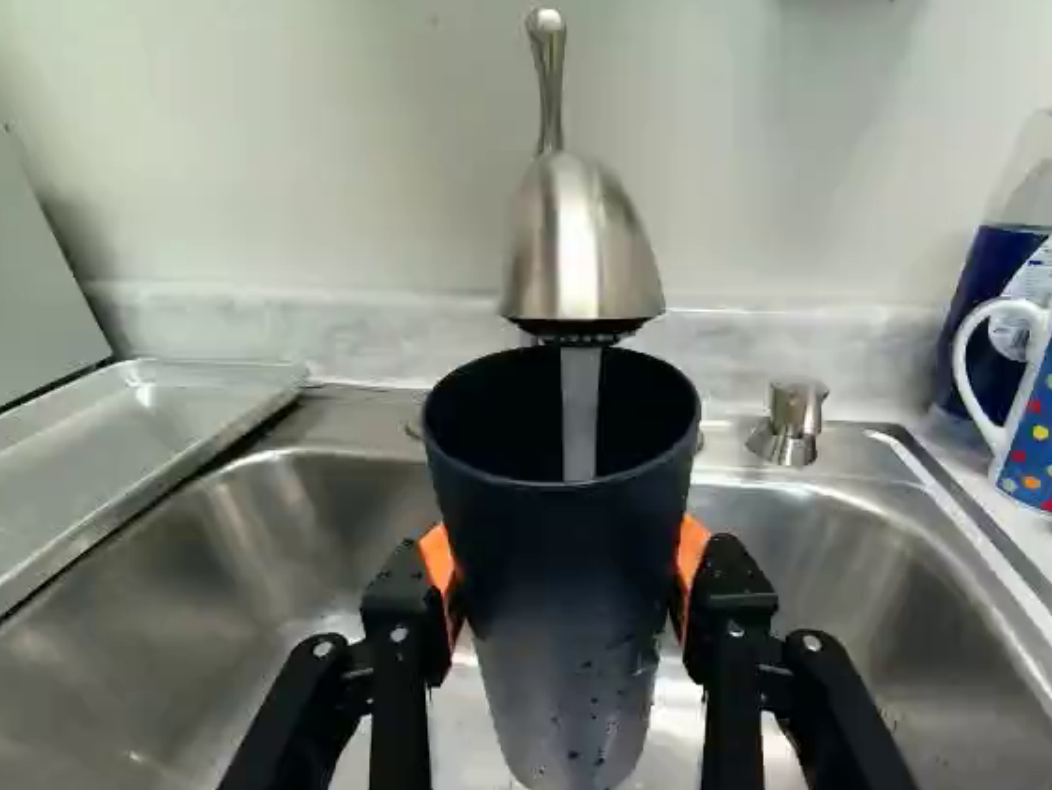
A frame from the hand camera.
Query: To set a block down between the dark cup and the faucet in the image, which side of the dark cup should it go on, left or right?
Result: right
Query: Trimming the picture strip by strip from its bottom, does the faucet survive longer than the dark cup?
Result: yes
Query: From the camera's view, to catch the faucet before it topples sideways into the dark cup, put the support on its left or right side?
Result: left
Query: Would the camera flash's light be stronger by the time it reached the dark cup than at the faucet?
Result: yes
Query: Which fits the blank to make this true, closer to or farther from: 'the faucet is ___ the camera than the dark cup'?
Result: farther from
